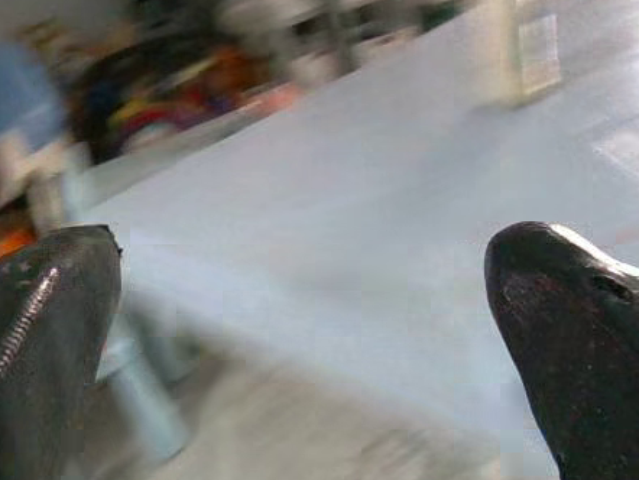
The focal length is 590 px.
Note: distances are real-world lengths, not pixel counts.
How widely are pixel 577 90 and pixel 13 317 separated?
0.487m

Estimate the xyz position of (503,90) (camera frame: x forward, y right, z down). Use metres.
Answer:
(0.468, 0.142, -0.117)

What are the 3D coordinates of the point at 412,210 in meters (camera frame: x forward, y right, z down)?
(0.356, 0.054, -0.018)

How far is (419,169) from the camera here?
400mm

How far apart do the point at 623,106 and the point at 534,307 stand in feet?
1.274

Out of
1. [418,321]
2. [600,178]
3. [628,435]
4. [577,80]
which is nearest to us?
[628,435]

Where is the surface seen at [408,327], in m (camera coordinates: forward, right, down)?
(0.257, 0.037, 0.037)

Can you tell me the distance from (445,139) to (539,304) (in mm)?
376

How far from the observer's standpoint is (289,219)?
0.394 meters

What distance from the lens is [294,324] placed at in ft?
0.925

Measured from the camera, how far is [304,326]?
279mm

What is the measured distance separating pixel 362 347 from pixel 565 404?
0.566ft

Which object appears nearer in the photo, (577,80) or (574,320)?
(574,320)

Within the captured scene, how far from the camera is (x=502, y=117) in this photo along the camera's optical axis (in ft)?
1.511

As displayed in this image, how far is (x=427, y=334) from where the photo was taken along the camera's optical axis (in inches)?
9.81

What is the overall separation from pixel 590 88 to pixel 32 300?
1.587ft

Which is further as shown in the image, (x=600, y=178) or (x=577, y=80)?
(x=577, y=80)

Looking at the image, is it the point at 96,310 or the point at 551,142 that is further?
the point at 551,142

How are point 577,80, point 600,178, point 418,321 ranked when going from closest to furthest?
point 418,321 → point 600,178 → point 577,80

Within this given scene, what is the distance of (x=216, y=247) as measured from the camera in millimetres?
382

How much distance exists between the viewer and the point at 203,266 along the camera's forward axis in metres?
0.361

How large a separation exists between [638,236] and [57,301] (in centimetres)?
26.3

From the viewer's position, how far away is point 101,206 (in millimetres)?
521
